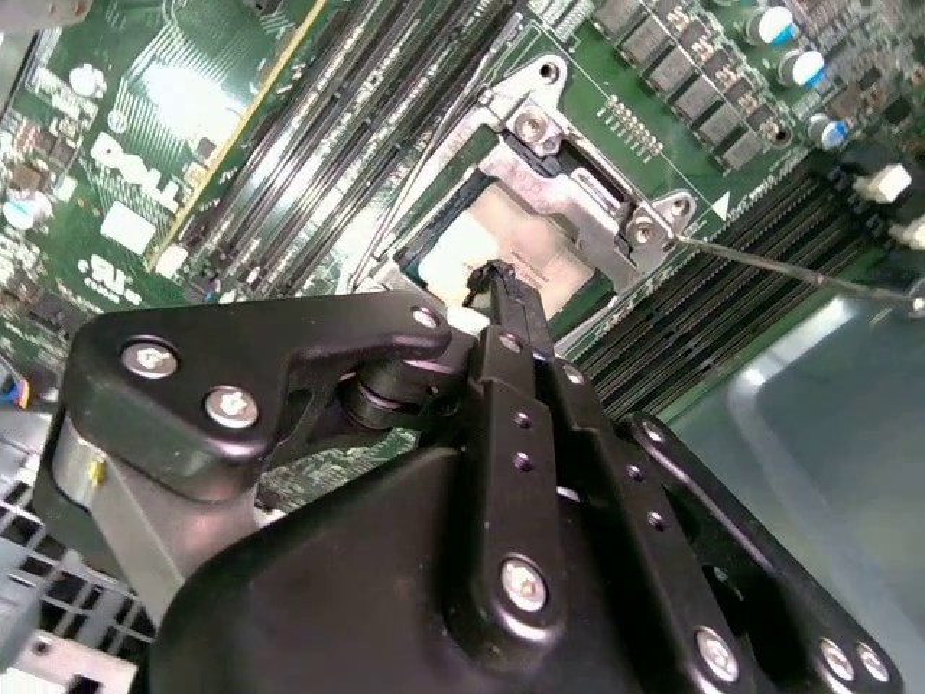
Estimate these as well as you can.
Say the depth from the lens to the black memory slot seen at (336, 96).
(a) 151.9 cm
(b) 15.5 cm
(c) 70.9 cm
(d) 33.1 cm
(b)

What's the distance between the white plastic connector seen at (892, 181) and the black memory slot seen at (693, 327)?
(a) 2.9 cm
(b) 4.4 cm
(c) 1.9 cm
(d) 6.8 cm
(d)

